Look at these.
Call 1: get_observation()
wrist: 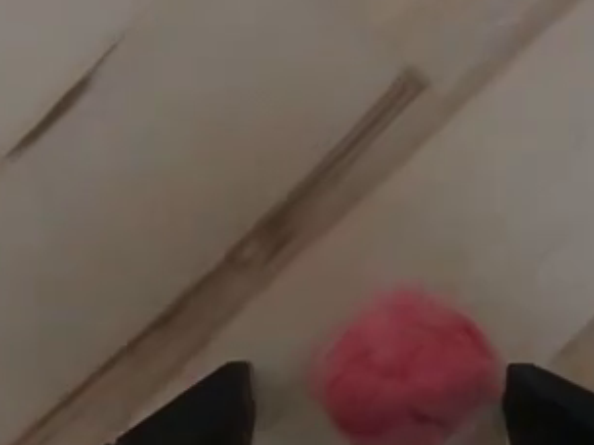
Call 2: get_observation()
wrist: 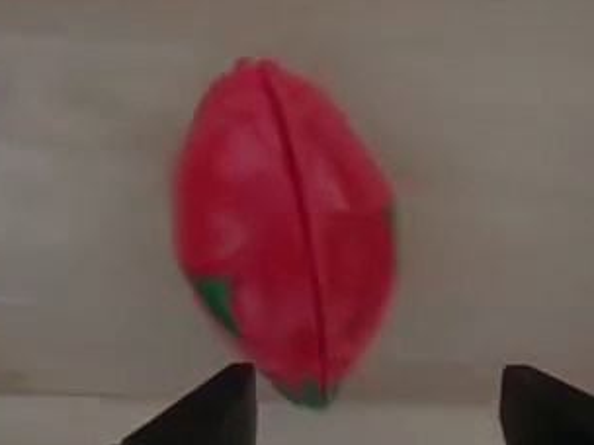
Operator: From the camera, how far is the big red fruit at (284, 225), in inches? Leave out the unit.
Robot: 4.7
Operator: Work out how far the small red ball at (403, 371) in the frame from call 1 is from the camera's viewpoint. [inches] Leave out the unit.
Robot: 4.2
